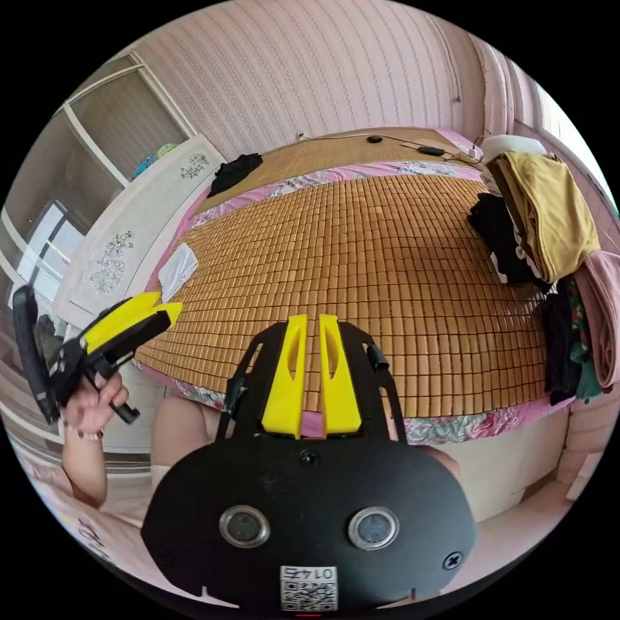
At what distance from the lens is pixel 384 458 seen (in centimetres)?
4.2

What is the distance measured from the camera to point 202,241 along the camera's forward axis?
0.739 m

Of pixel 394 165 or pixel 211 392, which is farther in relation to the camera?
pixel 394 165

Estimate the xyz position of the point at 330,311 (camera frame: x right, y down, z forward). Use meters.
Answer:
(0.041, -0.008, 0.390)

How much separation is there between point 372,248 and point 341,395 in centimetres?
43.8

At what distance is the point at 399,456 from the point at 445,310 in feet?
1.222

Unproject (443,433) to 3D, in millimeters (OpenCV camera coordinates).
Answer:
(248, 220, 242)

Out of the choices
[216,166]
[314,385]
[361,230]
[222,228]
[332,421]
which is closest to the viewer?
[332,421]

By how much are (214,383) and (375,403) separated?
449mm

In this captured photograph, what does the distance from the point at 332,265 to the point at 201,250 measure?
630 mm

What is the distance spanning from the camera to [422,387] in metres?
0.276

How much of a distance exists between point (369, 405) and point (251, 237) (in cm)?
67.2

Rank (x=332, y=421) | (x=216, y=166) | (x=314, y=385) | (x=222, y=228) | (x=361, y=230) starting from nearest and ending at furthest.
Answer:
(x=332, y=421), (x=314, y=385), (x=361, y=230), (x=222, y=228), (x=216, y=166)

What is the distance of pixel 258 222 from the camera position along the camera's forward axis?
25.22 inches

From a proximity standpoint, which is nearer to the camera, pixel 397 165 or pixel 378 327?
pixel 378 327

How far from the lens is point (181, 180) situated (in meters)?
0.849

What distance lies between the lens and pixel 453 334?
290mm

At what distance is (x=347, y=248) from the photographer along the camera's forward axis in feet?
1.479

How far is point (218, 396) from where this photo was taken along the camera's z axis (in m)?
0.380

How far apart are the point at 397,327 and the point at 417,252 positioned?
204 millimetres

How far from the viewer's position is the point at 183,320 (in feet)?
1.750

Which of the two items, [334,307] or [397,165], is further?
[397,165]

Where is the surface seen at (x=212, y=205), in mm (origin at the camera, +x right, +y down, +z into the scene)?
(-625, -690, 920)
